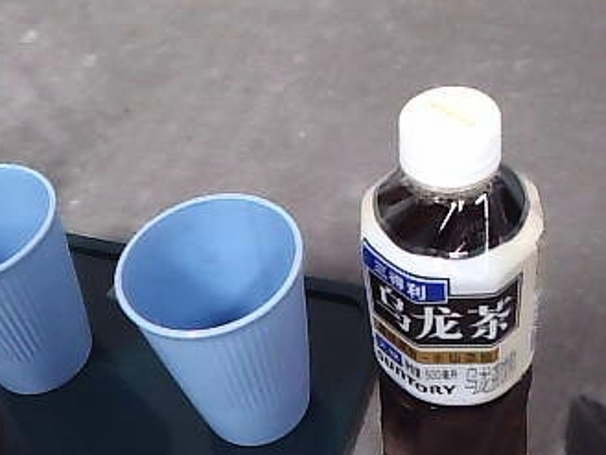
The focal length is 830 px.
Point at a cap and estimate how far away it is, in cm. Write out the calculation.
Location: (450, 128)
Edges: (398, 138), (500, 138)
Size in the image = 500 - 398 = 102 px
Actual size ≈ 3.0 cm
Depth = focal length * actual size / size in the image = 830 * 3.0 / 102 = 24.4 cm
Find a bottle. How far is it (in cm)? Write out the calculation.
Location: (455, 220)
Edges: (369, 304), (536, 304)
Size in the image = 536 - 369 = 167 px
Actual size ≈ 5.6 cm
Depth = focal length * actual size / size in the image = 830 * 5.6 / 167 = 27.8 cm
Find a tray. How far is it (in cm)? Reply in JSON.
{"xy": [111, 446], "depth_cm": 42.3}
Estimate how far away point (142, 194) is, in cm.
56.0
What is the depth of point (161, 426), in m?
0.428
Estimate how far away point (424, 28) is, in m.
0.650
